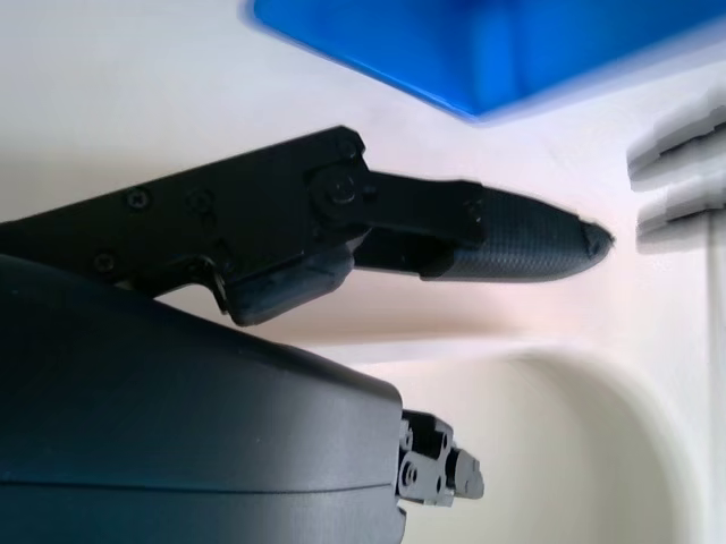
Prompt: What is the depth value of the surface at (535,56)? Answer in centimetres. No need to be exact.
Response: Around 23 centimeters

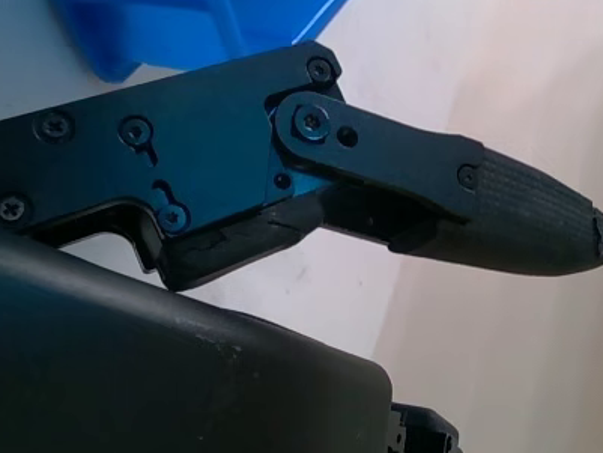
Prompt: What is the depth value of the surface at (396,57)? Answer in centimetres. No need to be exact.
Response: Around 46 centimeters

